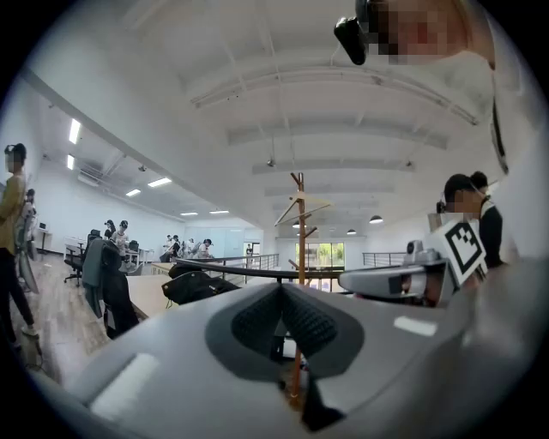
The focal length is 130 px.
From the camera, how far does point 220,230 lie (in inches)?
257.12

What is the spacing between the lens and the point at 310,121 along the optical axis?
235.4 centimetres

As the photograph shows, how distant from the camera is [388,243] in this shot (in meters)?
5.696

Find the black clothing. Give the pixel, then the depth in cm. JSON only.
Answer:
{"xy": [193, 288], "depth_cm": 37.6}

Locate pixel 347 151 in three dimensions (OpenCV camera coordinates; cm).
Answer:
(200.2, -200.8, 324.8)

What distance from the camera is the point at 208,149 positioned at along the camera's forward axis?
2135 millimetres

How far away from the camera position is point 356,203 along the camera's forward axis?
20.415 feet

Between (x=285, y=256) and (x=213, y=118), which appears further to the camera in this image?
(x=285, y=256)

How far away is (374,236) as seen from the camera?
6749mm

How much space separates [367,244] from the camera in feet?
23.382

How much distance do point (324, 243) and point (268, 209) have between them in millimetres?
3886

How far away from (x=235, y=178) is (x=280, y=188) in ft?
8.302

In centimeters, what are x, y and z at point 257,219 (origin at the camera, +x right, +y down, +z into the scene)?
(-83.9, -0.8, 506.6)

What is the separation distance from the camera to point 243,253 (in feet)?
20.467

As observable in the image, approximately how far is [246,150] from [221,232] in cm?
466.5

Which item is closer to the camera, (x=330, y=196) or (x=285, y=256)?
(x=330, y=196)

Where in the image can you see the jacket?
(95, 273)

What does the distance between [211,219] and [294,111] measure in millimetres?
6525

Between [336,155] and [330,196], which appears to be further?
[330,196]
